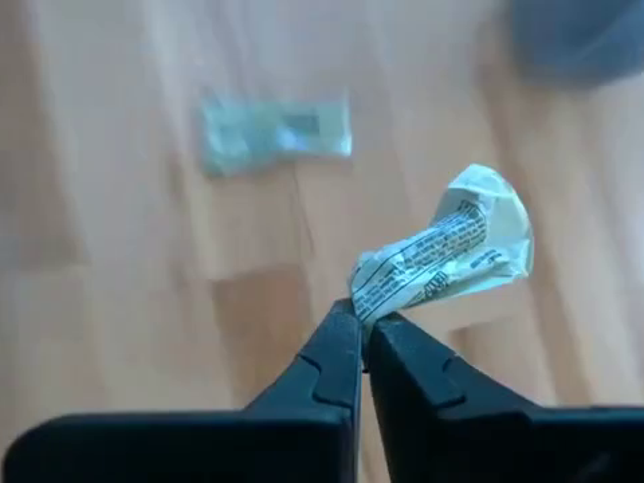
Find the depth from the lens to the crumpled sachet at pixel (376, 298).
Around 10.0 cm.
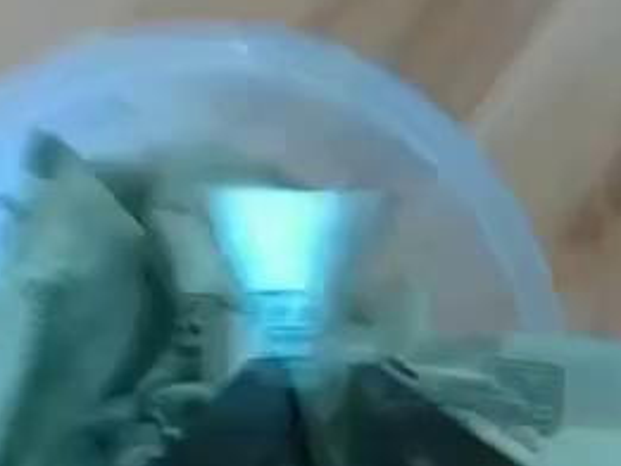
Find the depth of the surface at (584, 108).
Around 24.3 cm.
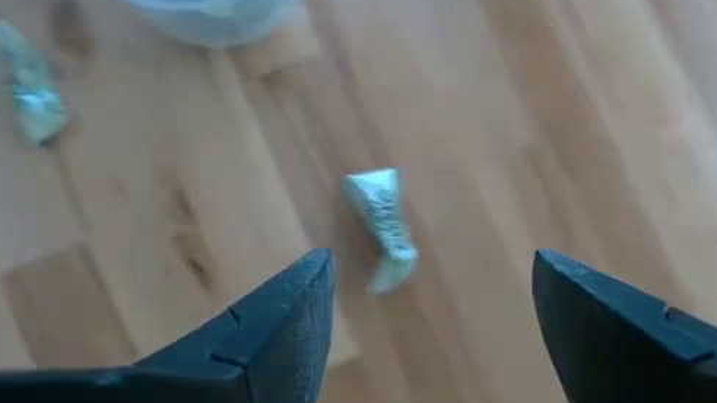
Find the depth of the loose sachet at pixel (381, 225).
Around 22.7 cm.
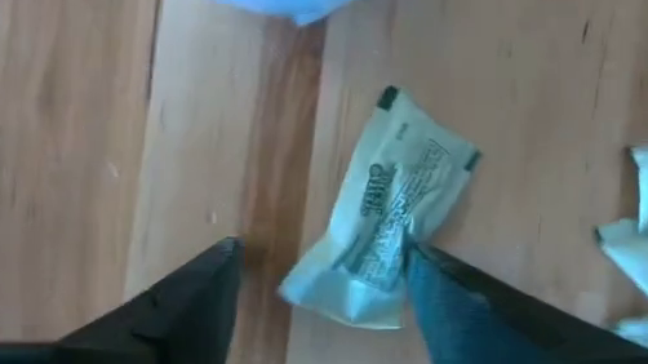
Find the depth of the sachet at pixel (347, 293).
Around 10.5 cm.
